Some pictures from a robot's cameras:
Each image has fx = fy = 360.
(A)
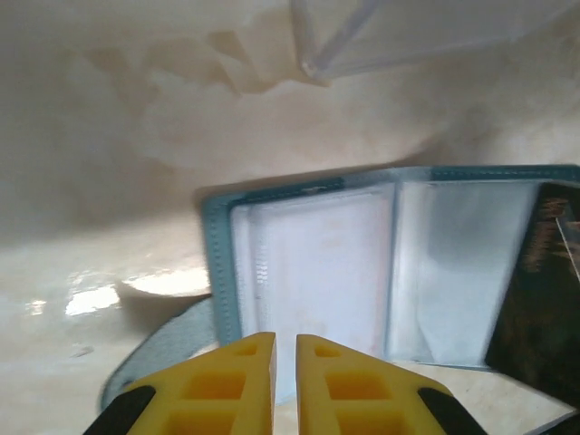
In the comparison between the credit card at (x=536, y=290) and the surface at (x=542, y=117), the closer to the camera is the credit card at (x=536, y=290).
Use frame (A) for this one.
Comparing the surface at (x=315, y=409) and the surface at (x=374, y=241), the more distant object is the surface at (x=374, y=241).
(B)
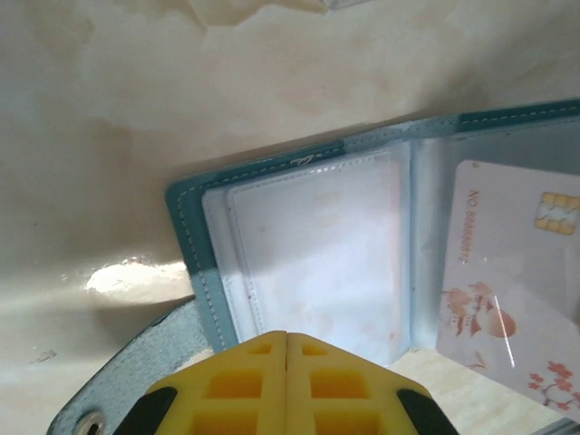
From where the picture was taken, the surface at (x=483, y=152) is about 4.5 inches away.
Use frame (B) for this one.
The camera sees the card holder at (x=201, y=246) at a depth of 4.3 inches.
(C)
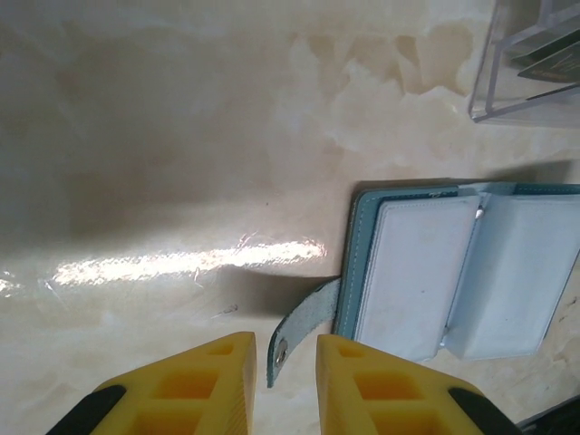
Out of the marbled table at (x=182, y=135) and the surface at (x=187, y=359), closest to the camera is the surface at (x=187, y=359).
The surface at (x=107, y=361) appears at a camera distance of 5.0 inches.
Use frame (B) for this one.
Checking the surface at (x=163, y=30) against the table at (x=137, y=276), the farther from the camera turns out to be the table at (x=137, y=276).
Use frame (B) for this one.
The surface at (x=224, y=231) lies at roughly 4.2 inches from the camera.
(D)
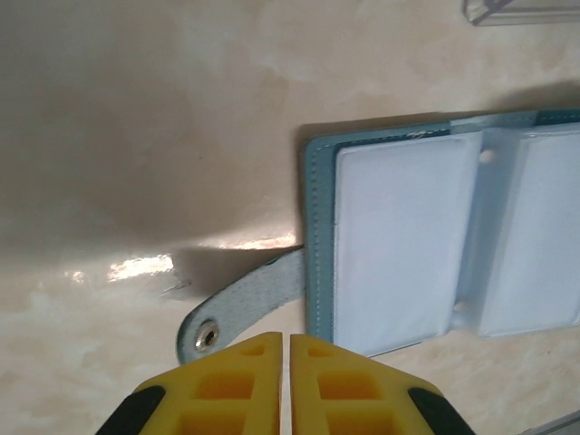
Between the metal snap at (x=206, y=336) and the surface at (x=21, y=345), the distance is 2.4 inches.
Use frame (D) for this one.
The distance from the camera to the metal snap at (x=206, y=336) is 4.8 inches.
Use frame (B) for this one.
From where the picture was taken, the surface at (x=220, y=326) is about 4.8 inches away.
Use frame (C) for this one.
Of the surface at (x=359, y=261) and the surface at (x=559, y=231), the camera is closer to the surface at (x=359, y=261).
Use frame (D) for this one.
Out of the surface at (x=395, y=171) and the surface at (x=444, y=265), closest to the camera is the surface at (x=395, y=171).
